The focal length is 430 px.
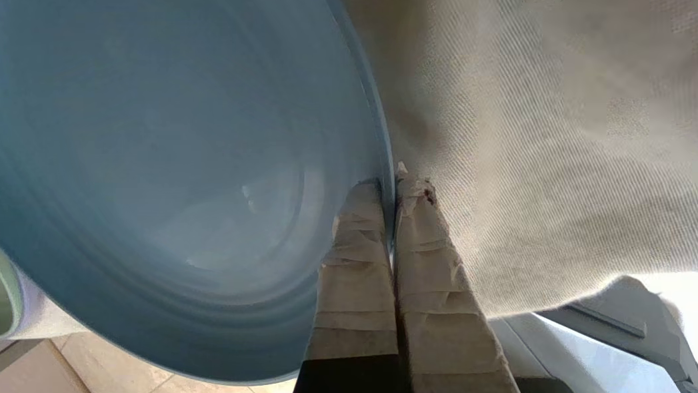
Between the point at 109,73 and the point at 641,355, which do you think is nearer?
the point at 109,73

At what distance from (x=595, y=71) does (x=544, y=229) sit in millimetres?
56

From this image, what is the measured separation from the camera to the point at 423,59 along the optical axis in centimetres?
12.7

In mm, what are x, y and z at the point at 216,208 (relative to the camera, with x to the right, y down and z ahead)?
(-59, 5, 191)

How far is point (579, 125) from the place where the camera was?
0.124 metres

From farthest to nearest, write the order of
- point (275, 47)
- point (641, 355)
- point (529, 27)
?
1. point (641, 355)
2. point (275, 47)
3. point (529, 27)

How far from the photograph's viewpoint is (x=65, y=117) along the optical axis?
0.615ft

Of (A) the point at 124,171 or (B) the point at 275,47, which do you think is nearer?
(B) the point at 275,47

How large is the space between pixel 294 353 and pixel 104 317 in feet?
0.316

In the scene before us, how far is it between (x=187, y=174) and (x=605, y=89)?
160 mm

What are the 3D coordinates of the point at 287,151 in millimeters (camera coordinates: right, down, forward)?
(-23, -17, 162)

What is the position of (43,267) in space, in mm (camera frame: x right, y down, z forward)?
(-141, 33, 196)

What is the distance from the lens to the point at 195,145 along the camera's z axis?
18.1 cm

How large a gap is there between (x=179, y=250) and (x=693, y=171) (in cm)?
20.1

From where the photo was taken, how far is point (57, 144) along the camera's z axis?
192 millimetres

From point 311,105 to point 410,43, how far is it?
0.039m

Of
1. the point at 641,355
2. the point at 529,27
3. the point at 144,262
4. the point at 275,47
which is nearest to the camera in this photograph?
the point at 529,27

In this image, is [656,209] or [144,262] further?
[144,262]

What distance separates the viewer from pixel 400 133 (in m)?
0.141

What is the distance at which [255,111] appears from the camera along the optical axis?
16.1 centimetres

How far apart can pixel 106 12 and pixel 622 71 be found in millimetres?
173

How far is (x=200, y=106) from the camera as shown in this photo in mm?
171

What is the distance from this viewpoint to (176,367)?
194 millimetres
